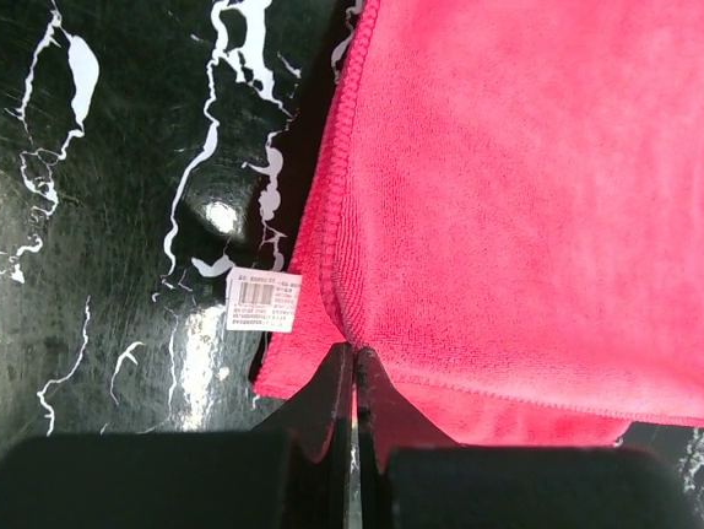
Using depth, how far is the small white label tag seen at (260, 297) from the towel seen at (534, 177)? Straight line: 13.4 centimetres.
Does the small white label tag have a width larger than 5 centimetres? no
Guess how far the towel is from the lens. Roughly 21.8 centimetres from the viewpoint.
